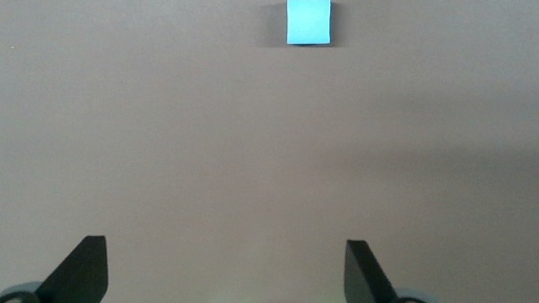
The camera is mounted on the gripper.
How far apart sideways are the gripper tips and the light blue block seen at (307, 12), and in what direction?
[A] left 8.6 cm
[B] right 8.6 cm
[B]
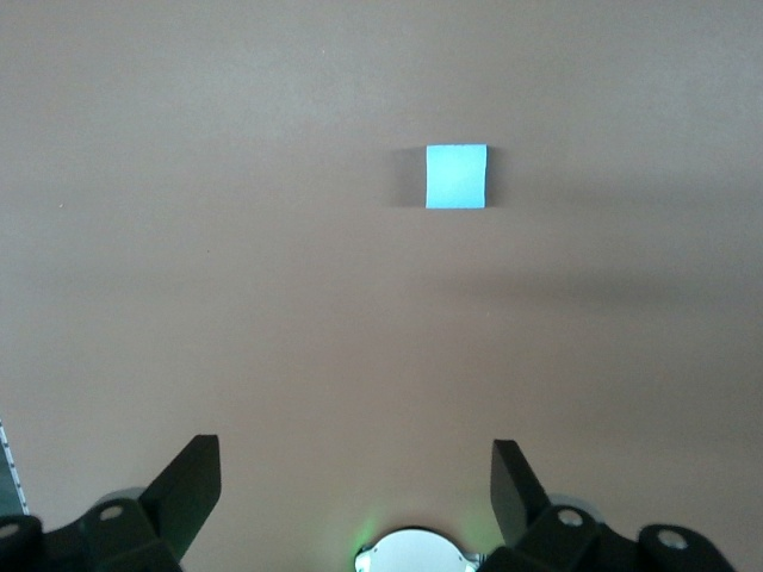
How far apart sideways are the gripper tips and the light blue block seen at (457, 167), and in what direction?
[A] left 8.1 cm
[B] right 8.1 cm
[B]
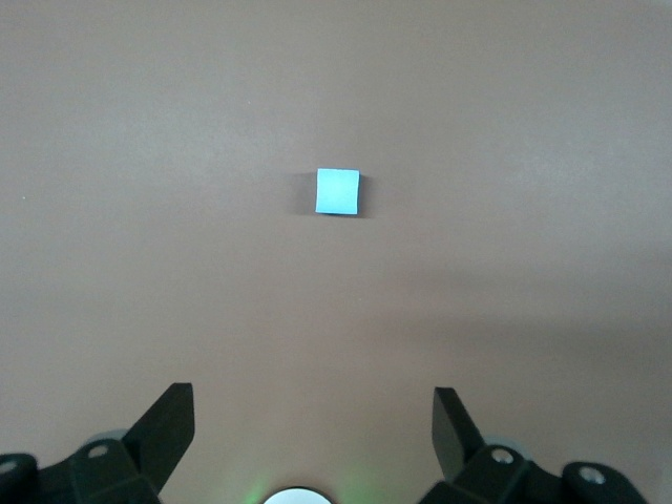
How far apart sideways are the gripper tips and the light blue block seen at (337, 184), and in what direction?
right 0.7 cm
